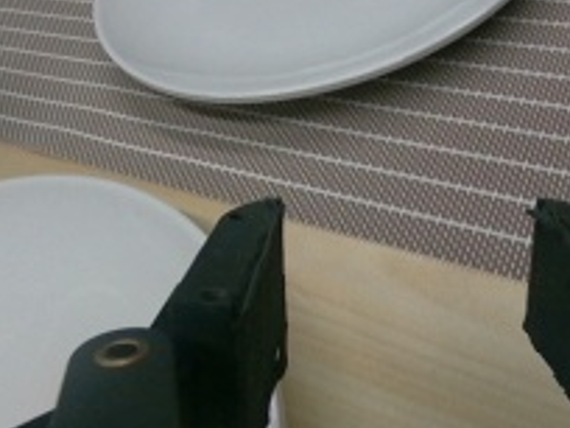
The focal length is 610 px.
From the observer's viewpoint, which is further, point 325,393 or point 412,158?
point 412,158

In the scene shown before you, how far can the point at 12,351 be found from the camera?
197 millimetres

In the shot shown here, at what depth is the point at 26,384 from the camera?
18.9 centimetres

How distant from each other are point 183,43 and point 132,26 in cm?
2.4

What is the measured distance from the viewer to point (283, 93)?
200mm

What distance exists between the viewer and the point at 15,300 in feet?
0.67

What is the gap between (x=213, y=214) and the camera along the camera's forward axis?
8.13 inches

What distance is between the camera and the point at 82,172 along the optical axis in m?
0.24

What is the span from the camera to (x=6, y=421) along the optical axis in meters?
0.18

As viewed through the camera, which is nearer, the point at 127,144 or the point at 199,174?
the point at 199,174

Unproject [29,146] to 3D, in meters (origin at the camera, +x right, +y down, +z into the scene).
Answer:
(-0.103, -0.027, 0.259)

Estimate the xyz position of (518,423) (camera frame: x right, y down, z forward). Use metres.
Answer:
(0.055, 0.049, 0.138)

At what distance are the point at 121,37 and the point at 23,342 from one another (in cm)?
12.6

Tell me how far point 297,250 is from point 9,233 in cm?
9.6

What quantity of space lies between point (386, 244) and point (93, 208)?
0.297 ft

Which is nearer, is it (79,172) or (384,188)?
(384,188)

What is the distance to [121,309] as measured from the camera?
0.19 m

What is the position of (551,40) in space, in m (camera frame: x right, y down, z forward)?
(0.093, -0.060, 0.200)

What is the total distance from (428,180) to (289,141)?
0.177 feet

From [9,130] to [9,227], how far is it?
77 mm

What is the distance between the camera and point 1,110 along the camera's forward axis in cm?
28.1

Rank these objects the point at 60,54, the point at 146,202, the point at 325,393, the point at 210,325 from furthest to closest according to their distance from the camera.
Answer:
the point at 60,54 → the point at 146,202 → the point at 325,393 → the point at 210,325

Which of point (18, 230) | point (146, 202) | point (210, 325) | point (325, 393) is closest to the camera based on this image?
point (210, 325)
